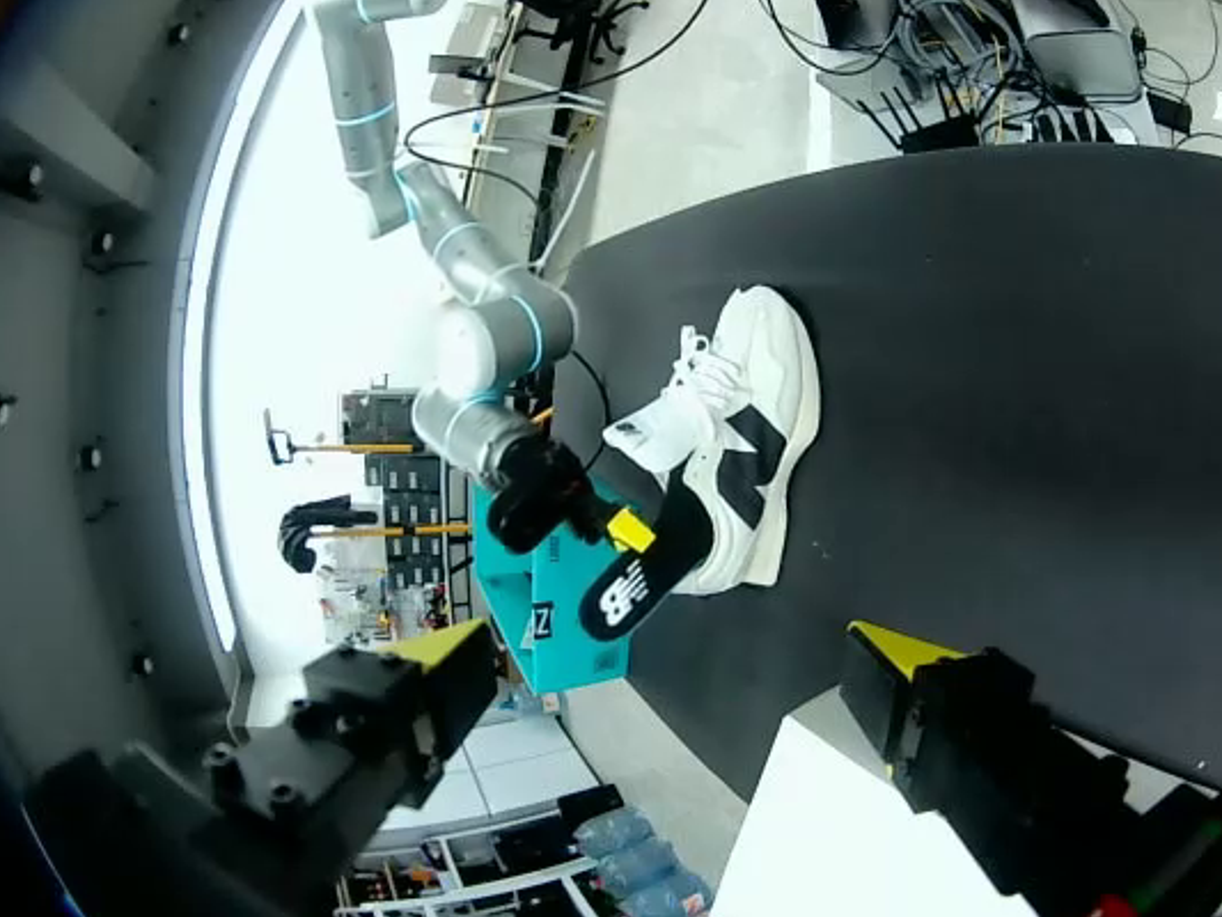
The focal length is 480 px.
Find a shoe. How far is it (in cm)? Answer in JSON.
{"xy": [766, 420], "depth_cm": 40.3}
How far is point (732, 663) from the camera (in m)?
0.514
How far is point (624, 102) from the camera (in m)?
2.317
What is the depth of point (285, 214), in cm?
214.3
